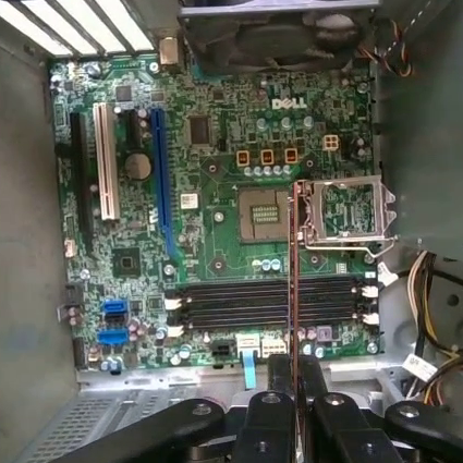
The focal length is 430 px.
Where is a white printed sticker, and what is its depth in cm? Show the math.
Pixel: (416, 366)
Endpoints: (407, 359), (431, 375)
Apparent size = √((431 − 407)² + (375 − 359)²) = 29 px
True size ≈ 2.0 cm
Depth = focal length × true size ÷ apparent size = 430 × 2.0 ÷ 29 = 29.7 cm
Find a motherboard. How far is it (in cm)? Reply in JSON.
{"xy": [181, 162], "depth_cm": 33.3}
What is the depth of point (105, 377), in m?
0.354
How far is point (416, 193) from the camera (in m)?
0.271
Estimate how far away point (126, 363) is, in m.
0.342
